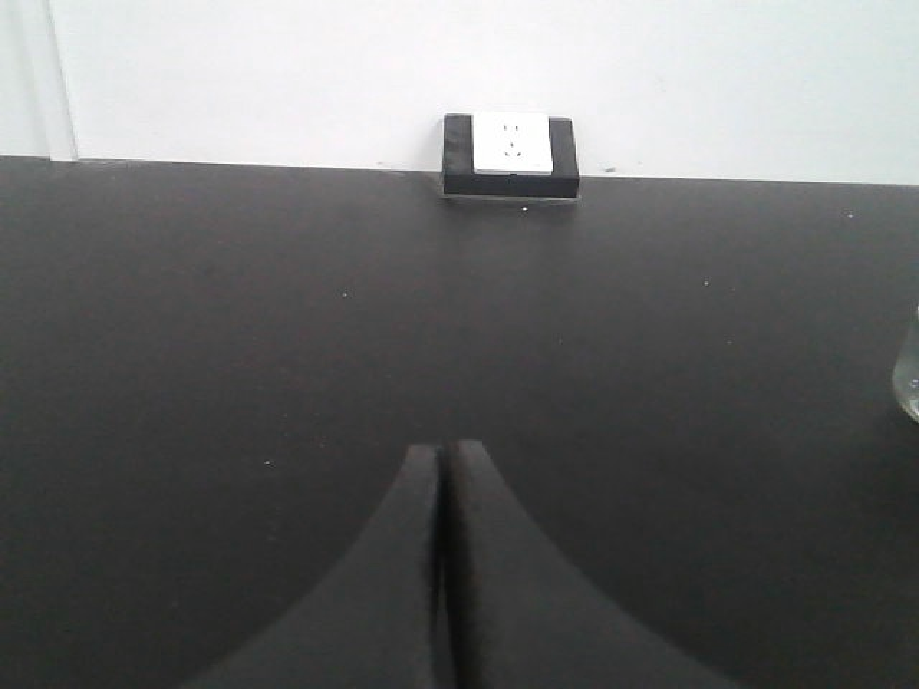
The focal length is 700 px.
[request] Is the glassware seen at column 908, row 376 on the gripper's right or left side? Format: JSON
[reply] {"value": "right"}
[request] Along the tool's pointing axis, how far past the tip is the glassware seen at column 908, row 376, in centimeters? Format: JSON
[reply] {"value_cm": 28.5}
